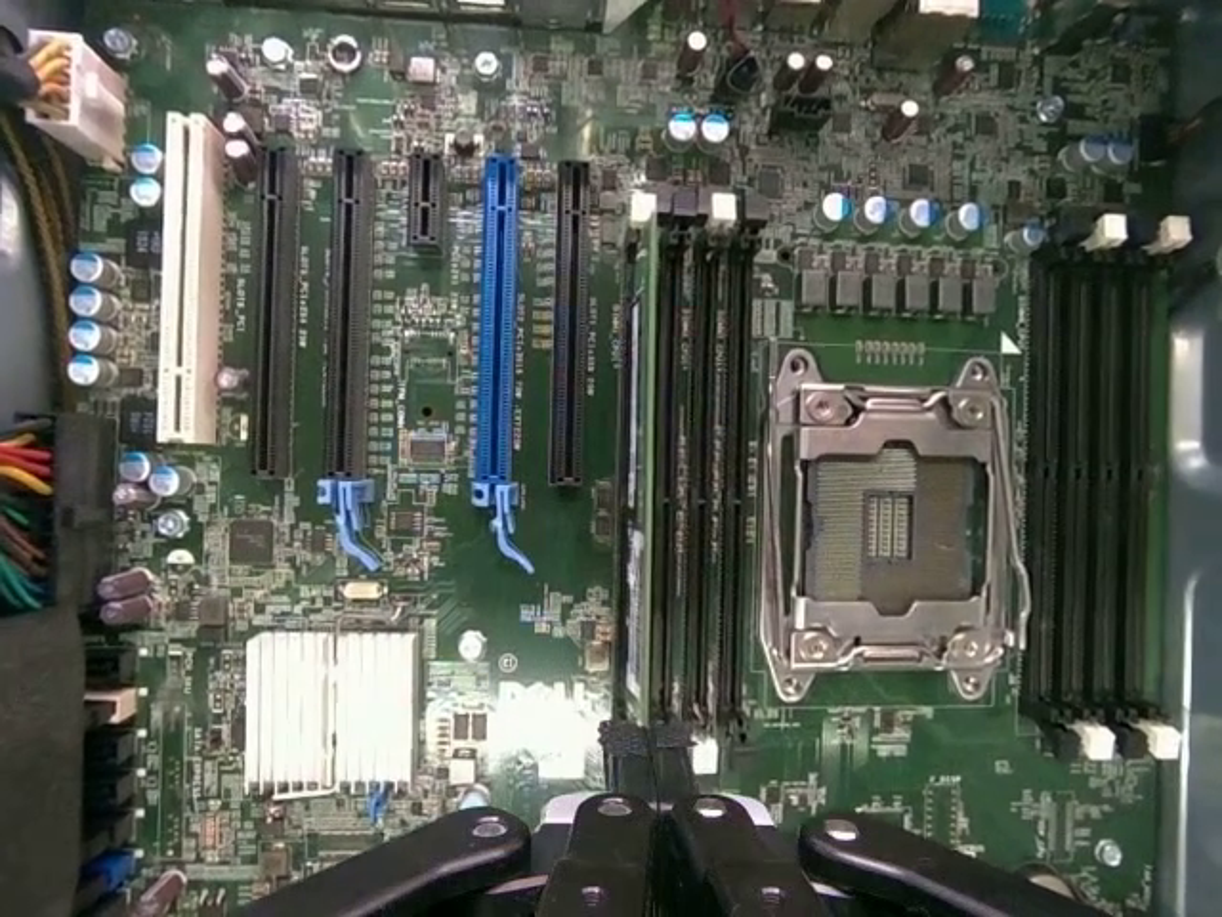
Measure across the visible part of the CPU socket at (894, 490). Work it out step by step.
True size ≈ 8.3 cm
Edge pixels: (894, 386), (894, 669)
Size in pixels = 669 - 386 = 283 px
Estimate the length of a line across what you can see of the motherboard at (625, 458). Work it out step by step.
True size ≈ 30.5 cm
Edge pixels: (121, 458), (1163, 458)
Size in pixels = 1163 - 121 = 1042 px
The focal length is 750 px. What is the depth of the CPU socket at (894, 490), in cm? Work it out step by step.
Depth = focal length · true size / size in pixels = 750 · 8.3 / 283 = 22.0 cm
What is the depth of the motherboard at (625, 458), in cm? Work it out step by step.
Depth = focal length · true size / size in pixels = 750 · 30.5 / 1042 = 22.0 cm
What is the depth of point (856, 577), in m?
0.221
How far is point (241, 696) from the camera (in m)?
0.209
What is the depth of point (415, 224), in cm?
20.5
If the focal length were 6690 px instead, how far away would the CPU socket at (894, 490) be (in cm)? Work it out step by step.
Depth = focal length · true size / size in pixels = 6690 · 8.3 / 283 = 196.2 cm
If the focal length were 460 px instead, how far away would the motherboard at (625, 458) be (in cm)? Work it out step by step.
Depth = focal length · true size / size in pixels = 460 · 30.5 / 1042 = 13.5 cm
